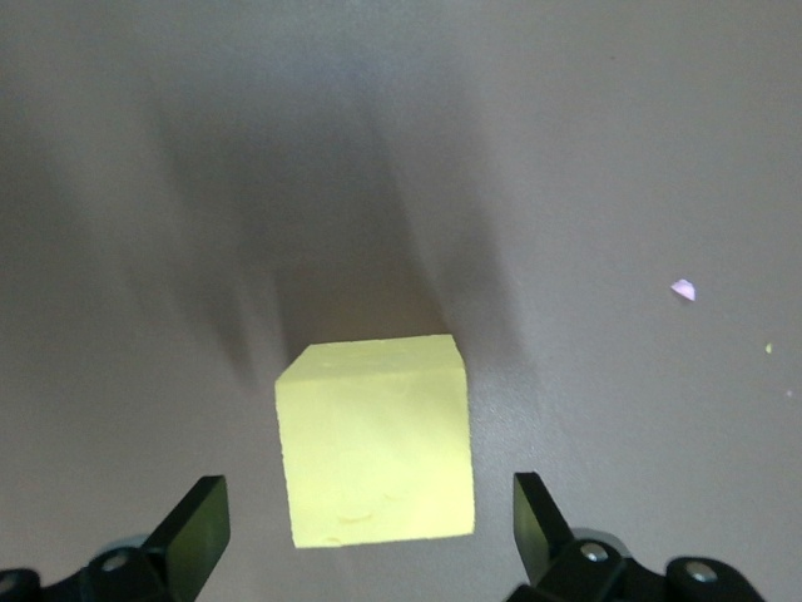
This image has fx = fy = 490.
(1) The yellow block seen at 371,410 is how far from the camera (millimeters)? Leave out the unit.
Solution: 155
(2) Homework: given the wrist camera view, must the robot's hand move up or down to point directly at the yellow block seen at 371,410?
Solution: up
